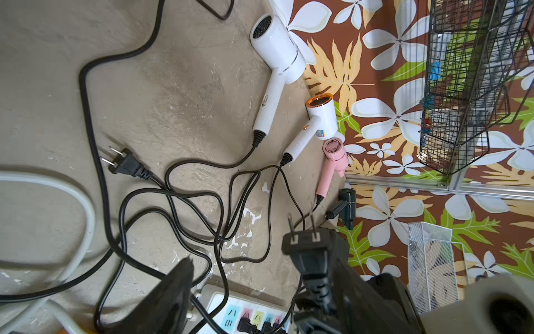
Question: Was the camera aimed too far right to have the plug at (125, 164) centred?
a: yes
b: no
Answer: a

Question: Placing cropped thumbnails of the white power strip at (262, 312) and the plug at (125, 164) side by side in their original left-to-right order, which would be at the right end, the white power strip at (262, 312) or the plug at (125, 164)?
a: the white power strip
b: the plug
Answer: a

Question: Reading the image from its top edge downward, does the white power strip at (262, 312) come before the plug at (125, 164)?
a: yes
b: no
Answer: b

